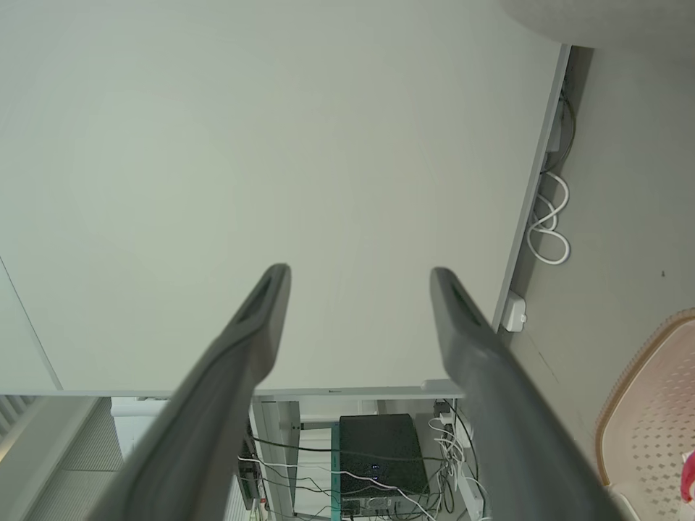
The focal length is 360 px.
**Does the point at (586,301) lie farther from the camera than the point at (3,318)?**
no

**Does the point at (683,173) lie farther from the camera than the point at (101,92)?**
no

**Does the point at (382,19) lie farther from the camera than the point at (92,150)?**
no

**Depth of the point at (372,76) from the viewer? [millimetres] Leave out the unit.**
622

**Report the point-to-point distance between the point at (382,19) and the point at (683,173). [millimetres] Leave out the unit.**
516

